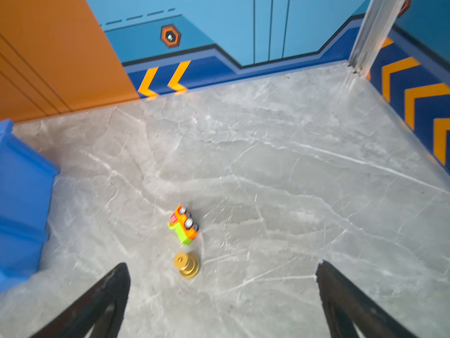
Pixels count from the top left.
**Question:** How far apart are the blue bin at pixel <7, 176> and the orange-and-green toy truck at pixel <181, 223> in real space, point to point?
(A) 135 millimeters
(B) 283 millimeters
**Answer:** B

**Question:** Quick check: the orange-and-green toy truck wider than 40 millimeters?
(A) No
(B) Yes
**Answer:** A

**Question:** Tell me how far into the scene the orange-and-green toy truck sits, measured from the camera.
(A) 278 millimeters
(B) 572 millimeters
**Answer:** A

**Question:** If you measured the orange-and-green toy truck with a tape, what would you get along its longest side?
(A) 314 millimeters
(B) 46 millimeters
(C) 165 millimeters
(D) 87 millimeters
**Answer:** B

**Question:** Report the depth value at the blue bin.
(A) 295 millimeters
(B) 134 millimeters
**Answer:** A

